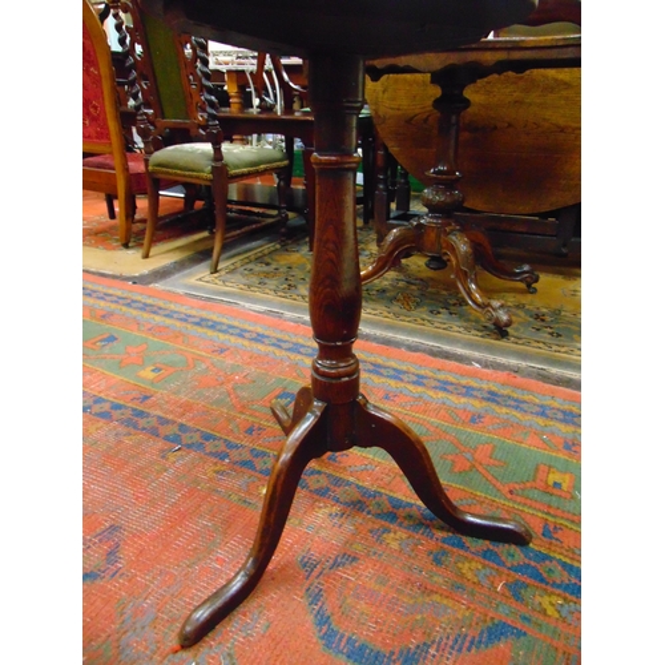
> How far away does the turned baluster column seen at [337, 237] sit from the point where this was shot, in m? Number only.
1.000
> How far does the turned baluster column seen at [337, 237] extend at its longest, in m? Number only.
0.490
